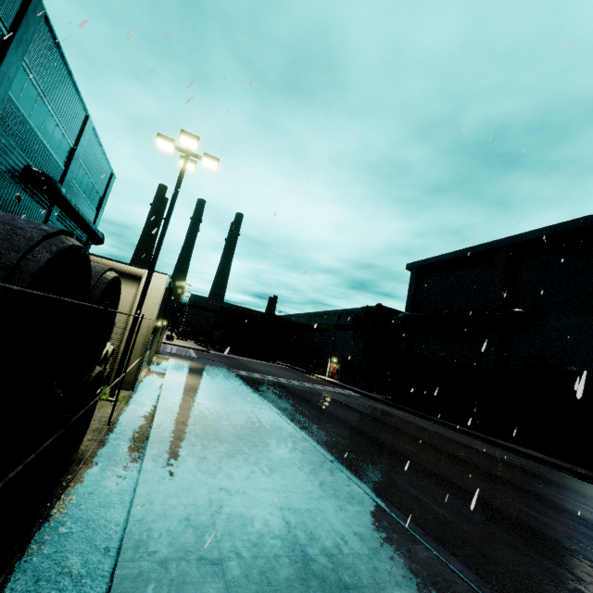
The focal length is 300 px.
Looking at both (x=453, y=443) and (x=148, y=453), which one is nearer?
(x=148, y=453)

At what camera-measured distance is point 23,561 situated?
347 cm

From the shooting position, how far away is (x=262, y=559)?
4.14 metres

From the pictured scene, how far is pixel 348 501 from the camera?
6438 mm

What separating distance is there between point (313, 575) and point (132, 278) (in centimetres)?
1230

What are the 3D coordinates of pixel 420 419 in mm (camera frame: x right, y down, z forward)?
(10078, 10002, 24156)

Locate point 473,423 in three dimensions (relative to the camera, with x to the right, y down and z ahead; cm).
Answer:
(1419, 1025, 2384)

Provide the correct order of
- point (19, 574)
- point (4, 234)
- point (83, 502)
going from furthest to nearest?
point (83, 502) → point (19, 574) → point (4, 234)

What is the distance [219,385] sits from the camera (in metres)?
17.2

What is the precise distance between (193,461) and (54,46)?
20358 mm

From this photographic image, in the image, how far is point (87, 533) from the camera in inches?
164

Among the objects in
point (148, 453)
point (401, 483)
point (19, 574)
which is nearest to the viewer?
point (19, 574)

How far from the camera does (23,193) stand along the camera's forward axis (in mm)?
15570

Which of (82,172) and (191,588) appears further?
(82,172)

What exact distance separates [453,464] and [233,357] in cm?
4030

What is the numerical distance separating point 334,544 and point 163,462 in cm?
379

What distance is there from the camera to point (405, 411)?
86.7ft

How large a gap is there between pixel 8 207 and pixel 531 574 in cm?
2306

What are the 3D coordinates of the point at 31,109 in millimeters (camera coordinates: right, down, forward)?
(-12996, -9140, 14516)

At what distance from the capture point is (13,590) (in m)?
3.10

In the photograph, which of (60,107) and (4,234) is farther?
(60,107)

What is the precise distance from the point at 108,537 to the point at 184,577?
5.16 ft

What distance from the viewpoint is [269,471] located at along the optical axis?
279 inches
